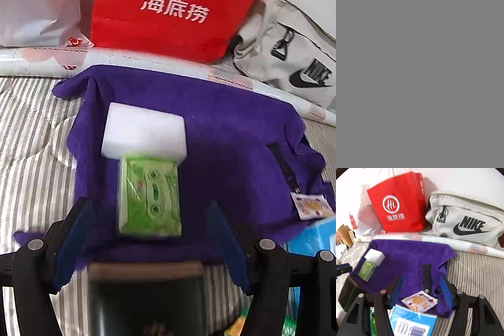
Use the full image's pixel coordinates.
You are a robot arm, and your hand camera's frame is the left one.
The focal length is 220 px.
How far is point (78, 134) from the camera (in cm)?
19.1
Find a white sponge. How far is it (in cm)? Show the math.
Pixel: (144, 132)
Edge pixels: (105, 129), (186, 142)
Size in pixels = √((186 − 105)² + (142 − 129)²) = 82 px
Real size ≈ 8.0 cm
Depth = focal length × real size ÷ size in pixels = 220 × 8.0 ÷ 82 = 21.5 cm
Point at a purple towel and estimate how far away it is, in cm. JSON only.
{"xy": [234, 154], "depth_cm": 26.8}
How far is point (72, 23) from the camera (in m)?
0.263
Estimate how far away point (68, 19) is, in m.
0.250
